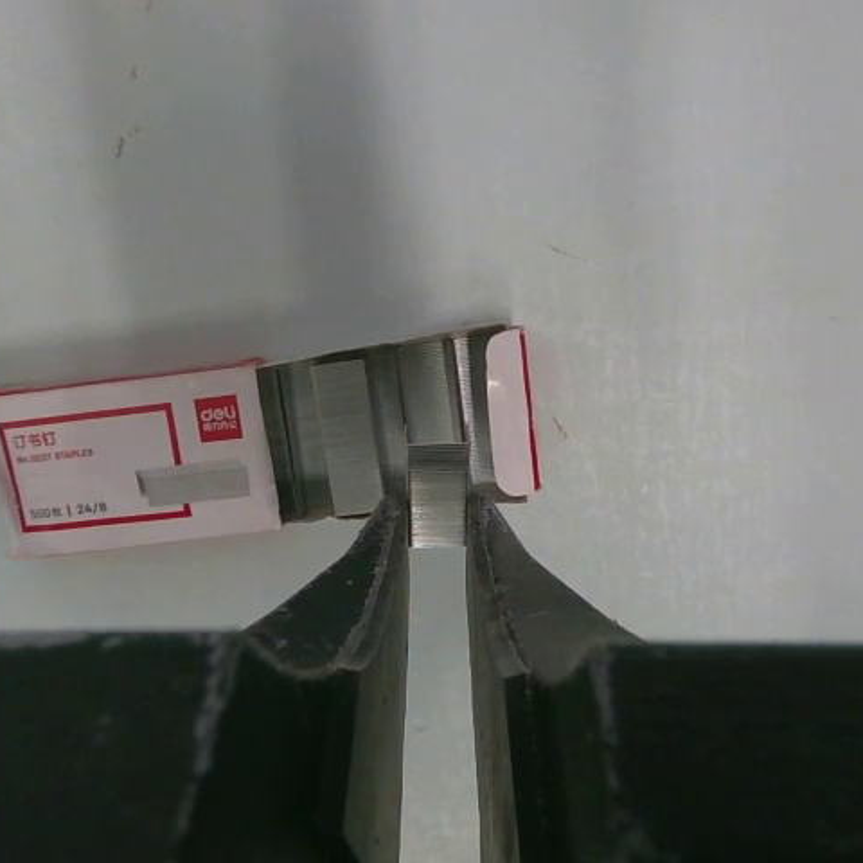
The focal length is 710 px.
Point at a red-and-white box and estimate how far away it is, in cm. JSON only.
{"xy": [119, 462], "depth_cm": 16.0}
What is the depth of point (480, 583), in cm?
9.8
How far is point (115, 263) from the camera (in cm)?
16.2
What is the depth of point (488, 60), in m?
0.151
